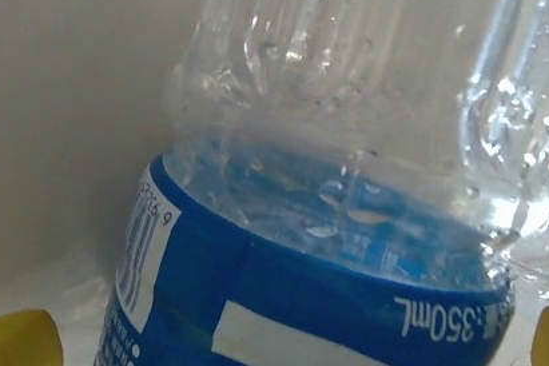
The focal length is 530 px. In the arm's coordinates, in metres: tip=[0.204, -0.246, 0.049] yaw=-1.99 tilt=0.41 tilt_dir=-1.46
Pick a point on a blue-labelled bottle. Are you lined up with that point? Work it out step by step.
Blue-labelled bottle: pixel (299, 355)
Where the gripper would land: (295, 336)
Offset right in the image: about -0.008 m
Offset up in the image: about 0.013 m, ignoring height (the point only appears below the landing spot because of the viewpoint)
Image right, in the arm's axes = (cos(yaw), sin(yaw)) = (cos(-1.99), sin(-1.99)) = (-0.407, -0.913)
Image up, in the arm's axes = (-sin(yaw), cos(yaw)) = (0.913, -0.407)
Move = offset right * image right + offset up * image up = -0.008 * (-0.407, -0.913) + 0.013 * (0.913, -0.407) = (0.015, 0.002) m
Goal = tip + move = (0.204, -0.246) + (0.015, 0.002) = (0.219, -0.244) m
Length of the move = sqrt(0.015^2 + 0.002^2) = 0.015 m
Lined up (within 0.02 m)? 0.015 < 0.02, so yes
